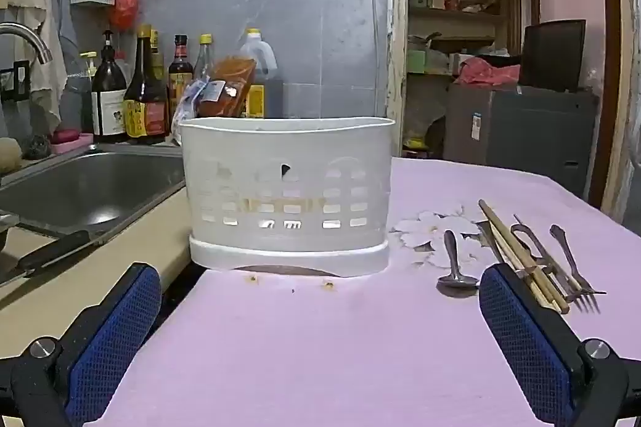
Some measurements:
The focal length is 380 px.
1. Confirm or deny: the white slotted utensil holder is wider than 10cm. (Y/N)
Y.
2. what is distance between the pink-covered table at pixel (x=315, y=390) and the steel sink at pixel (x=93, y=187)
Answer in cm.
69.6cm.
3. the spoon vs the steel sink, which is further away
The steel sink.
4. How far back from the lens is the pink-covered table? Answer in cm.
18.9cm.
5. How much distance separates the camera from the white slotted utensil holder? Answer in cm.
30.1cm.
